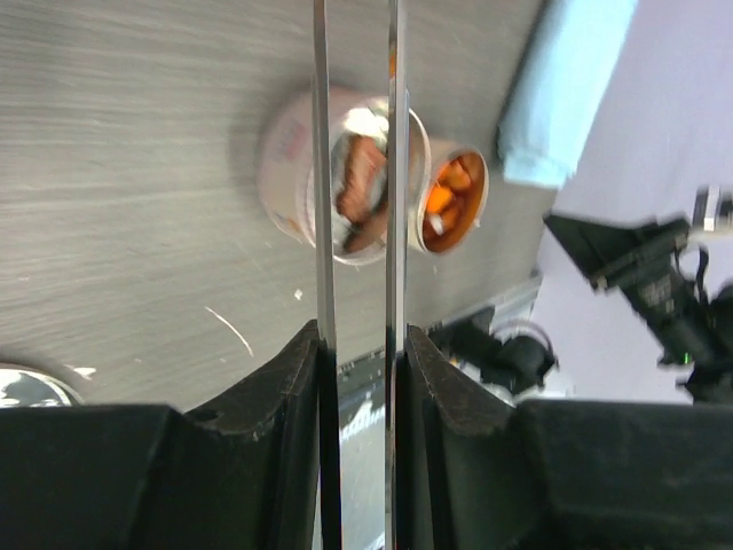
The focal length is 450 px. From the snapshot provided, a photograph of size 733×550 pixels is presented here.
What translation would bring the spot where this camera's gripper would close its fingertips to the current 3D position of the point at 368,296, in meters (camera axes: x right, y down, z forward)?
(0.003, 0.006, 0.378)

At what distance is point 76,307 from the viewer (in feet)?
0.97

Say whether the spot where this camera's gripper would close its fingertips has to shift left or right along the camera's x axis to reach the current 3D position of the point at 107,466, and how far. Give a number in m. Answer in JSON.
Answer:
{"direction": "left", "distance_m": 0.016}

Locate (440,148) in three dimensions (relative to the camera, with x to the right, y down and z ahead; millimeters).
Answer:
(70, -124, 433)

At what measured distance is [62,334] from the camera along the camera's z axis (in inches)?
11.63

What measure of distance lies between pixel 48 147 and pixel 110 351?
0.482 ft

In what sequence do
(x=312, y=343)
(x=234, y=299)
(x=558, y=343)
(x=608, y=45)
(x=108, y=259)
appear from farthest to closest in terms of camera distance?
1. (x=558, y=343)
2. (x=608, y=45)
3. (x=234, y=299)
4. (x=108, y=259)
5. (x=312, y=343)

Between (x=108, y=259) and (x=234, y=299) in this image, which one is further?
(x=234, y=299)

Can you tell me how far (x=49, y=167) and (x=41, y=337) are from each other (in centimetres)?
11.0

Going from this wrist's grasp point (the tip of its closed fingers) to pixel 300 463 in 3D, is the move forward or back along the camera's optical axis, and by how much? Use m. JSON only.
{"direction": "back", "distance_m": 0.063}

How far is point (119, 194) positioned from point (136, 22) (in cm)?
10.2

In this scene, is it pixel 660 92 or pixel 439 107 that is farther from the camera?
pixel 660 92

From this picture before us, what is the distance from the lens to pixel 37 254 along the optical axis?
268 mm

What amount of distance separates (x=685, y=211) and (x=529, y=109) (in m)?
0.37

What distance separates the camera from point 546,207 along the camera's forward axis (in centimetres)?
82.3

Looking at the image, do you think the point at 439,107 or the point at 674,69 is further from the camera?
the point at 674,69

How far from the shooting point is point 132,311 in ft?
1.06

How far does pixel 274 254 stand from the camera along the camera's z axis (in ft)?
1.31

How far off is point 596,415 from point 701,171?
0.86 meters

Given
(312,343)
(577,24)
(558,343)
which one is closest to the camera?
(312,343)

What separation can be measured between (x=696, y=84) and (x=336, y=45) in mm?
632

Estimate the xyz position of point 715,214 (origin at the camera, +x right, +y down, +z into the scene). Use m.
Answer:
(0.336, -0.060, 0.429)

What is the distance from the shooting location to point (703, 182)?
0.70 meters

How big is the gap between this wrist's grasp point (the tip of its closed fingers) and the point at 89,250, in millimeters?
228

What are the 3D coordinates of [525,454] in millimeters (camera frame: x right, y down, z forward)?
(13, 15, 38)

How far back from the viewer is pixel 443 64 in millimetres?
465

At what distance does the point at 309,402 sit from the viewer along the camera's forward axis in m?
0.10
